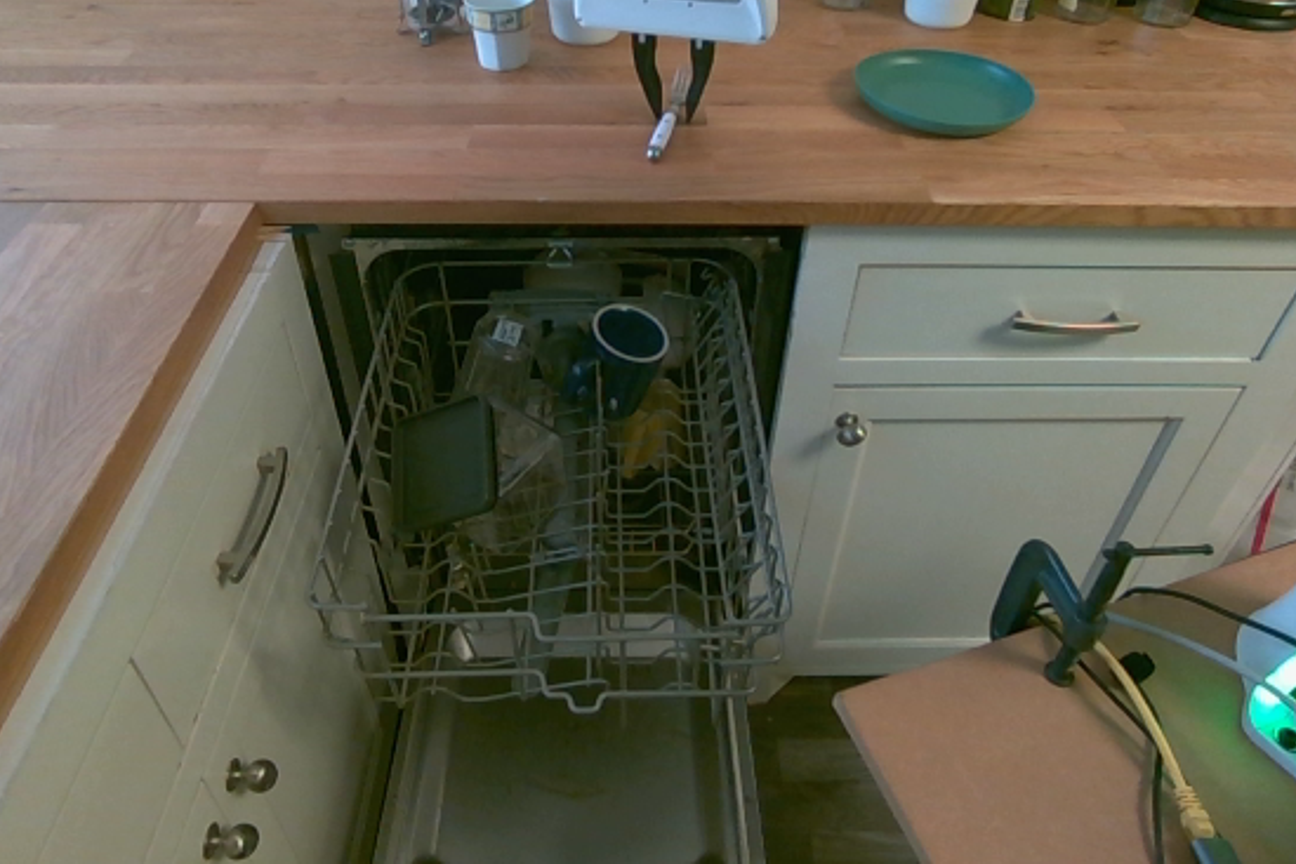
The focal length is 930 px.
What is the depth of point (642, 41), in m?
0.937
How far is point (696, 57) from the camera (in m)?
0.926
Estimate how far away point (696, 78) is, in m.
0.941
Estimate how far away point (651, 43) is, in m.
0.936
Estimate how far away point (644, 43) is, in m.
0.938
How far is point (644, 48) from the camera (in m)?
0.941
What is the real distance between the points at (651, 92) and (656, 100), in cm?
1.6
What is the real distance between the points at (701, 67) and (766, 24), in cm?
8.6
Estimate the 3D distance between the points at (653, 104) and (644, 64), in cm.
4.6
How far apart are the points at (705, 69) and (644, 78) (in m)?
0.068
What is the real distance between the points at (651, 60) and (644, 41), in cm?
2.1
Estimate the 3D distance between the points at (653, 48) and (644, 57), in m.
0.013
